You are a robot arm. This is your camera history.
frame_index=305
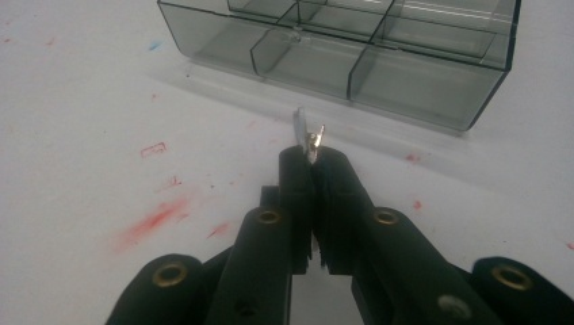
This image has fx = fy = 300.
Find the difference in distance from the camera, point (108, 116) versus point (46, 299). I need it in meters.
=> 0.063
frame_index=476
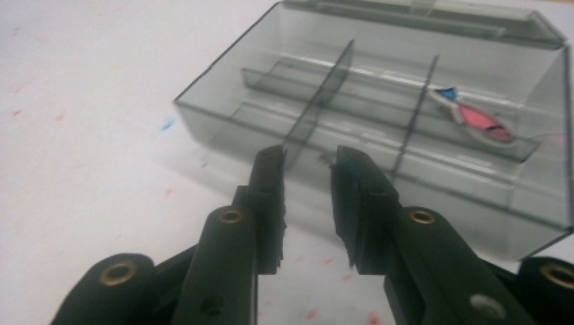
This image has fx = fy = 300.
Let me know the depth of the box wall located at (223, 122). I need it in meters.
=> 0.152
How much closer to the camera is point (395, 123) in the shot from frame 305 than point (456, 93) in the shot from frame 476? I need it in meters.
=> 0.032
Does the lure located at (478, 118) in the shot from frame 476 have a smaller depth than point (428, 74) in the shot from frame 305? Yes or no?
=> no
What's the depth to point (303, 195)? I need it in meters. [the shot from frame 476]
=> 0.170
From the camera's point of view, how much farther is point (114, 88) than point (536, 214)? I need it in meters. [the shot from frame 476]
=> 0.125
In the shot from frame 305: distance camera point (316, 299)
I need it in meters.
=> 0.113
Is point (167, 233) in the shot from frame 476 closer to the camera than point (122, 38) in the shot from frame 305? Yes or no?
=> yes
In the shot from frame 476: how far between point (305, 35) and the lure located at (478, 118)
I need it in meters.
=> 0.137
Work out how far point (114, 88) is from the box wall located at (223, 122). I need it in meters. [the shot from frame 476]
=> 0.157
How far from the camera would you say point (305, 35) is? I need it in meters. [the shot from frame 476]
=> 0.231
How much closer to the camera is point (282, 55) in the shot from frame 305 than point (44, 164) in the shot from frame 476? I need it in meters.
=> 0.028
